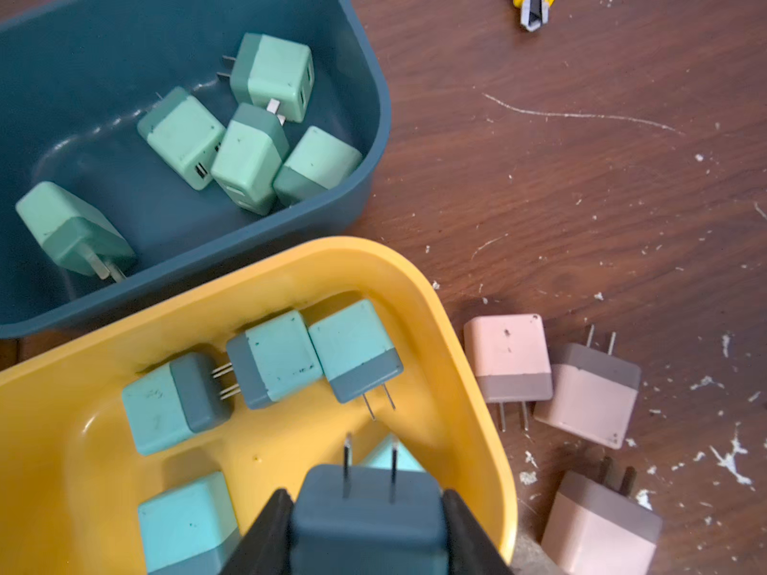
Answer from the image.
To move the yellow tray @ (36, 482) away from the middle of the image, do I slide it left or right? Return JSON.
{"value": "left"}
Moving sideways at a steady speed, the pale blue block @ (186, 518) would exit the picture quickest by heading which way, left or right? Return JSON.
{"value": "left"}
From the viewpoint of someone looking out from the camera, is the yellow tray @ (36, 482) on their right or left? Return JSON.
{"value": "left"}
